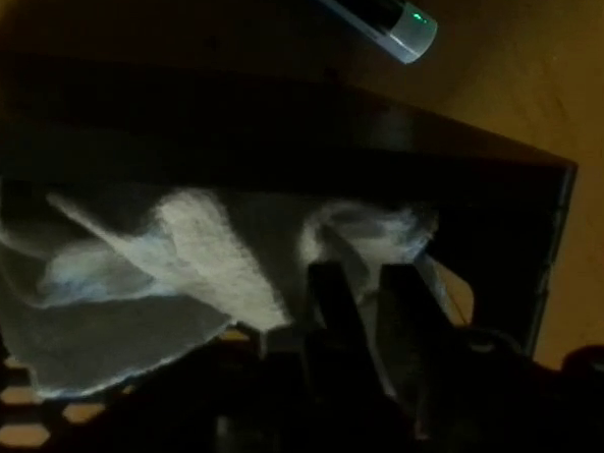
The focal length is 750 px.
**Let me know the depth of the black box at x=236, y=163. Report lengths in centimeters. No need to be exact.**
14cm

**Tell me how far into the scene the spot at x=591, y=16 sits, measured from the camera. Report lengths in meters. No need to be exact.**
0.31m

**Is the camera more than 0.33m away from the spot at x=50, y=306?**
no

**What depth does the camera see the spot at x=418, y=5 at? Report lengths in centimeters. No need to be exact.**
29cm

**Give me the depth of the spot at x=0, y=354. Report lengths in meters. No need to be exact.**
0.18m

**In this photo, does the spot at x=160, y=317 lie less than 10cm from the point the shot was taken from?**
no

